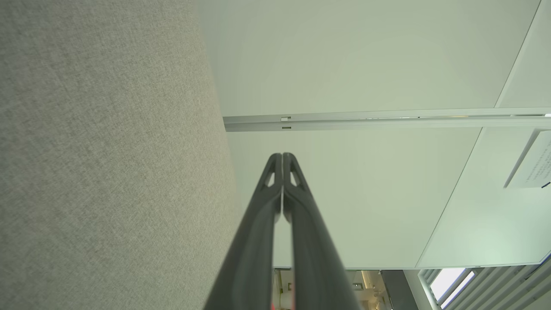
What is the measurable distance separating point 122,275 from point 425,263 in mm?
1457

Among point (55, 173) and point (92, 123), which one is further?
point (92, 123)

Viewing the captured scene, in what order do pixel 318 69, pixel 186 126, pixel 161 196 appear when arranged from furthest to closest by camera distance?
pixel 318 69 → pixel 186 126 → pixel 161 196

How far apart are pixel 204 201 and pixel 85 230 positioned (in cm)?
18.7

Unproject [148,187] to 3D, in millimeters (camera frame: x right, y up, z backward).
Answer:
(-124, -39, -203)

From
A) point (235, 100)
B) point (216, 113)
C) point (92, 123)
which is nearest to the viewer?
point (92, 123)

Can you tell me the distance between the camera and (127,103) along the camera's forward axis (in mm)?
180

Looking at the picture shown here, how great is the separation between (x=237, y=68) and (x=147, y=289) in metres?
0.636

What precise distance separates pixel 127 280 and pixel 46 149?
0.425ft

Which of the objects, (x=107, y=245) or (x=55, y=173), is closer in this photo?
(x=55, y=173)

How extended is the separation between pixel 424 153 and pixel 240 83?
0.724 metres

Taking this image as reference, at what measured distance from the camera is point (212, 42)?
0.654 metres

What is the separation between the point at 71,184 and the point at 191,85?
198 millimetres

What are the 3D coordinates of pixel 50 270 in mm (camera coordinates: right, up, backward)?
(-140, -78, -120)

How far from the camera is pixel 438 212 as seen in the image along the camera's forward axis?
929mm

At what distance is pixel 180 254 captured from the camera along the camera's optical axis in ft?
0.835

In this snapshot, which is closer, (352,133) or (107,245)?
(107,245)

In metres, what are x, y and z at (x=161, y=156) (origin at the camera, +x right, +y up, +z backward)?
(-0.123, -0.011, -0.224)

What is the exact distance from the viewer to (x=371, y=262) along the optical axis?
46.30 inches

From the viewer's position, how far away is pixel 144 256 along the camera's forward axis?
19.7 cm

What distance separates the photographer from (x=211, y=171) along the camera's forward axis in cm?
35.6

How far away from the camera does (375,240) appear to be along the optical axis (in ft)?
3.488

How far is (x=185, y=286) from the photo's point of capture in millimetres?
266
